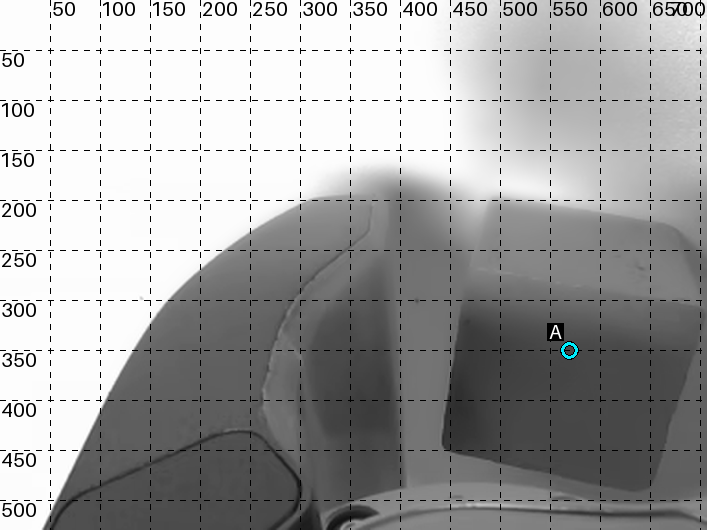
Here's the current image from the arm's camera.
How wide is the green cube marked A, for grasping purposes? about 1.5 inches
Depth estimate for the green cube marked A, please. about 4.9 inches
